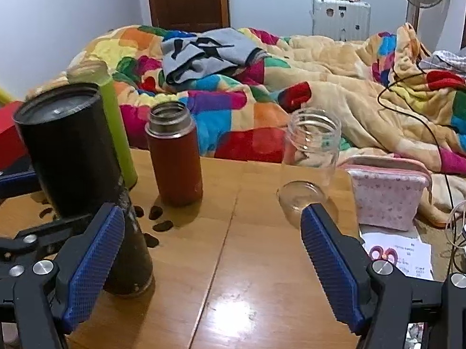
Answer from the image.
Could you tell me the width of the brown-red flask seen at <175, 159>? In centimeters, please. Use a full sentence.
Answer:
The brown-red flask seen at <175, 159> is roughly 5.7 centimeters across.
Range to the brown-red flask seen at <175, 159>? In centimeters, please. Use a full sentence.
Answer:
The camera sees the brown-red flask seen at <175, 159> at a depth of 33.5 centimeters.
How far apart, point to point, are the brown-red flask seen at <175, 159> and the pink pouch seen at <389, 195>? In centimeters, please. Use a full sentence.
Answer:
Measured point to point, the brown-red flask seen at <175, 159> and the pink pouch seen at <389, 195> are 40.9 centimeters apart.
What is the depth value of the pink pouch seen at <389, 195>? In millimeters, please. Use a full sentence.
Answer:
Looking through the camera, the pink pouch seen at <389, 195> is about 465 millimeters away.
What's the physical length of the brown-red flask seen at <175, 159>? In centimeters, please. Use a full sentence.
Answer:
Judging from the image, the brown-red flask seen at <175, 159> is about 13.8 centimeters long.
